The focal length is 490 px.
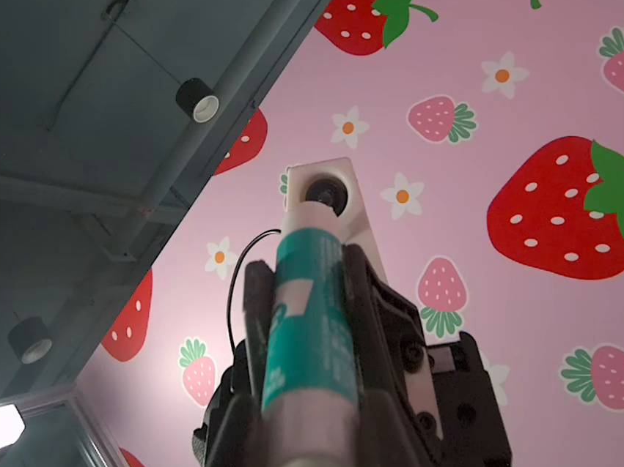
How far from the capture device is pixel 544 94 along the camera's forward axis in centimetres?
66.3

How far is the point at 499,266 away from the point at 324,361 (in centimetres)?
63.2

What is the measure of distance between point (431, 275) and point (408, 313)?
0.572 meters

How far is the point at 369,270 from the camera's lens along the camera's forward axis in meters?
0.132

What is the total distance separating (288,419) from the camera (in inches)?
3.38

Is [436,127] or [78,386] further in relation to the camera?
[78,386]

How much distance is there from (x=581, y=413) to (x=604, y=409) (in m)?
0.025

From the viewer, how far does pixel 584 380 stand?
63.8cm

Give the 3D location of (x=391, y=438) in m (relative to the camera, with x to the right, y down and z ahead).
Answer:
(0.012, 0.028, 0.081)

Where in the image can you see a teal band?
[308,315]

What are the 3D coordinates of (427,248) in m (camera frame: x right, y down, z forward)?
(0.164, 0.014, 0.713)

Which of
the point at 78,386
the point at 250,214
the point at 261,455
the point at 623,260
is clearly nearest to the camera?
the point at 261,455

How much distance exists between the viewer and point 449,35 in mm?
714

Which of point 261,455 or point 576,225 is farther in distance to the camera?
point 576,225

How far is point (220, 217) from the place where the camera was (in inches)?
33.58

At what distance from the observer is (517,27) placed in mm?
679

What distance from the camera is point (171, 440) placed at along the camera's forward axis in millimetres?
855

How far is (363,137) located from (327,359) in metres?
0.686
